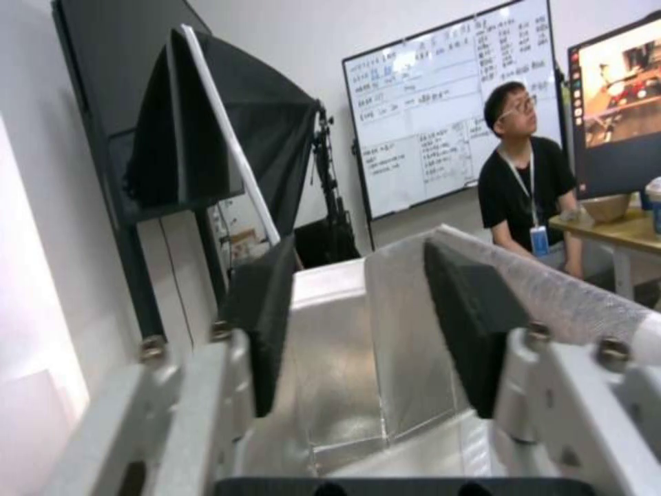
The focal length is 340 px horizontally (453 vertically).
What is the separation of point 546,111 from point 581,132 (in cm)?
174.9

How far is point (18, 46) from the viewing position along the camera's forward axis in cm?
70.6

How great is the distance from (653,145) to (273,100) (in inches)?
47.15

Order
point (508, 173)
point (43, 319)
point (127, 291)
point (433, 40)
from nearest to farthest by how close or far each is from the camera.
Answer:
point (43, 319) → point (127, 291) → point (508, 173) → point (433, 40)

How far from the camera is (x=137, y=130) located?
2.664ft

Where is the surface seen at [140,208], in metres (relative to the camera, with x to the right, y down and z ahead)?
(-0.445, -0.070, 0.775)

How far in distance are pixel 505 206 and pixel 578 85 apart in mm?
777

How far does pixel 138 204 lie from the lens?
2.523 ft

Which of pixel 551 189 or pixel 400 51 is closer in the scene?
pixel 551 189

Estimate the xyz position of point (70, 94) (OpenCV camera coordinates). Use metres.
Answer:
(-0.648, -0.288, 0.823)

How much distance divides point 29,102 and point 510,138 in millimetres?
1867

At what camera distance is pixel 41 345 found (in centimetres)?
71.1

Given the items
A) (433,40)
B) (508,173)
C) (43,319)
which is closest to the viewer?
(43,319)

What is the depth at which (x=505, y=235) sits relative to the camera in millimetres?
1760

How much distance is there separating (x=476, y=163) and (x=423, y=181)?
40.9 centimetres

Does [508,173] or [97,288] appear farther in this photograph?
[508,173]

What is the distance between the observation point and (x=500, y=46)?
239.2cm

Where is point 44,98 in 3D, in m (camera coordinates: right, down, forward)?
(-0.647, -0.253, 0.747)

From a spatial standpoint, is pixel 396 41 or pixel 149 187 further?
pixel 396 41

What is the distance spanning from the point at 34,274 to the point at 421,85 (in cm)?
234.9

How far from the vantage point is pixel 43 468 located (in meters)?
0.71

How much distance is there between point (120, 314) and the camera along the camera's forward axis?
34.48 inches

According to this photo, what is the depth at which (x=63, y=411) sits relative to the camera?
697 millimetres
